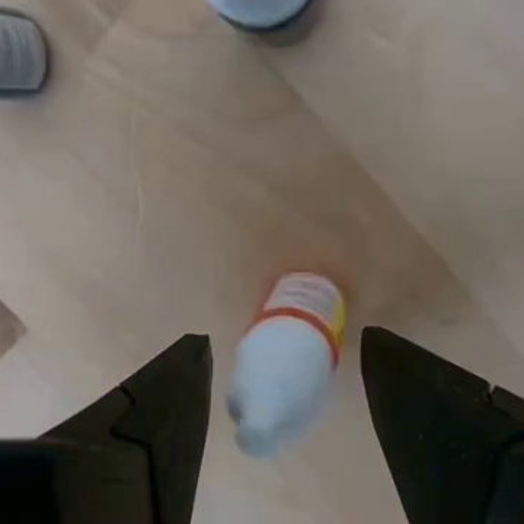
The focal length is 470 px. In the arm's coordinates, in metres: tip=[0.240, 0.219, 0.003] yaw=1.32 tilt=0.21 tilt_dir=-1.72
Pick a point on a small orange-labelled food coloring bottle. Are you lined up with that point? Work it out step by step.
Small orange-labelled food coloring bottle: at (287, 363)
Going straight down, the gripper lands at: (288, 344)
Offset right in the picture: about 0.002 m
Offset up in the picture: about 0.012 m, after correcting for the viewing angle (in raw pixels, the point is below the landing spot)
Picture right, in the arm's axes = (cos(yaw), sin(yaw)) = (cos(1.32), sin(1.32)) = (0.248, 0.969)
Picture up, in the arm's axes = (-sin(yaw), cos(yaw)) = (-0.969, 0.248)
Move = offset right * picture right + offset up * picture up = 0.002 * (0.248, 0.969) + 0.012 * (-0.969, 0.248) = (-0.011, 0.005) m
Target = tip + move = (0.240, 0.219) + (-0.011, 0.005) = (0.229, 0.224) m
Length of the move = sqrt((-0.011)^2 + 0.005^2) = 0.012 m
Lined up (within 0.02 m)? 0.012 < 0.02, so yes
